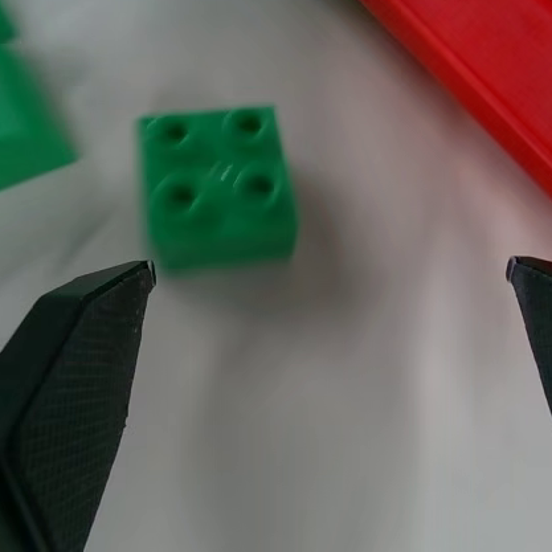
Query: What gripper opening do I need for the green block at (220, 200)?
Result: roughly 32 mm
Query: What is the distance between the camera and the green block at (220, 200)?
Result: roughly 118 mm
